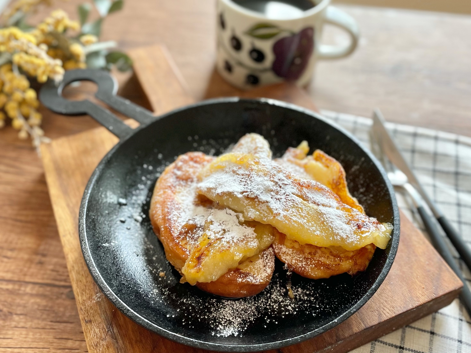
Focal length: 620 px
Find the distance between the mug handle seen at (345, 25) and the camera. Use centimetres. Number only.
49.3
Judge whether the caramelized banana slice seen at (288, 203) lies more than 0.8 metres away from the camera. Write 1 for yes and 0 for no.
0
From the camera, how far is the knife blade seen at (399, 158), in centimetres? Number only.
45.3
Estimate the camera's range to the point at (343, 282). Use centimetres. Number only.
36.4
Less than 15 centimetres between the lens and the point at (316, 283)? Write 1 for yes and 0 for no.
0
